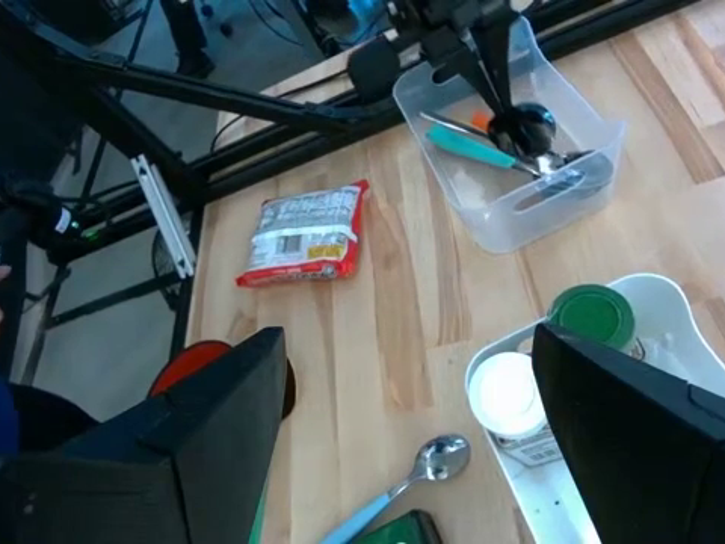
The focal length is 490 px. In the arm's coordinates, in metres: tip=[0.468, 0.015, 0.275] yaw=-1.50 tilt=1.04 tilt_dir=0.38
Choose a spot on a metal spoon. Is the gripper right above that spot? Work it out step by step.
Metal spoon: pixel (441, 461)
Where the gripper would land: (589, 514)
Offset right in the picture: about -0.092 m
Offset up in the picture: about 0.040 m
Picture right, in the arm's axes = (cos(yaw), sin(yaw)) = (cos(-1.50), sin(-1.50)) = (0.071, -0.997)
Picture up, in the arm's axes = (-sin(yaw), cos(yaw)) = (0.997, 0.071)
Move = offset right * picture right + offset up * picture up = -0.092 * (0.071, -0.997) + 0.040 * (0.997, 0.071) = (0.033, 0.095) m
Goal = tip + move = (0.468, 0.015) + (0.033, 0.095) = (0.501, 0.110) m
Length of the move = sqrt(0.033^2 + 0.095^2) = 0.101 m
Lined up (within 0.02 m)? 0.101 >= 0.02, so no
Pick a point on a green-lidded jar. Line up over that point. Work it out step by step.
Green-lidded jar: pixel (592, 312)
Where the gripper would land: (589, 514)
Offset right in the picture: about 0.035 m
Offset up in the picture: about 0.083 m
Picture right, in the arm's axes = (cos(yaw), sin(yaw)) = (cos(-1.50), sin(-1.50)) = (0.071, -0.997)
Picture up, in the arm's axes = (-sin(yaw), cos(yaw)) = (0.997, 0.071)
Move = offset right * picture right + offset up * picture up = 0.035 * (0.071, -0.997) + 0.083 * (0.997, 0.071) = (0.085, -0.029) m
Goal = tip + move = (0.468, 0.015) + (0.085, -0.029) = (0.553, -0.014) m
Length of the move = sqrt(0.085^2 + (-0.029)^2) = 0.090 m
Already lined up (within 0.02 m)? 0.090 >= 0.02, so no
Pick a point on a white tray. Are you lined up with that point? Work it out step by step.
White tray: pixel (683, 355)
Where the gripper would land: (589, 514)
Offset right in the picture: about 0.079 m
Offset up in the picture: about 0.084 m
Picture right, in the arm's axes = (cos(yaw), sin(yaw)) = (cos(-1.50), sin(-1.50)) = (0.071, -0.997)
Picture up, in the arm's axes = (-sin(yaw), cos(yaw)) = (0.997, 0.071)
Move = offset right * picture right + offset up * picture up = 0.079 * (0.071, -0.997) + 0.084 * (0.997, 0.071) = (0.089, -0.073) m
Goal = tip + move = (0.468, 0.015) + (0.089, -0.073) = (0.557, -0.058) m
Length of the move = sqrt(0.089^2 + (-0.073)^2) = 0.115 m
Lined up (within 0.02 m)? 0.115 >= 0.02, so no
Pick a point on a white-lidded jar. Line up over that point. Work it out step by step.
White-lidded jar: pixel (502, 392)
Where the gripper would land: (589, 514)
Offset right in the picture: about -0.020 m
Offset up in the picture: about 0.048 m
Picture right, in the arm's axes = (cos(yaw), sin(yaw)) = (cos(-1.50), sin(-1.50)) = (0.071, -0.997)
Picture up, in the arm's axes = (-sin(yaw), cos(yaw)) = (0.997, 0.071)
Move = offset right * picture right + offset up * picture up = -0.020 * (0.071, -0.997) + 0.048 * (0.997, 0.071) = (0.046, 0.023) m
Goal = tip + move = (0.468, 0.015) + (0.046, 0.023) = (0.514, 0.038) m
Length of the move = sqrt(0.046^2 + 0.023^2) = 0.051 m
Already lined up (within 0.02 m)? 0.051 >= 0.02, so no
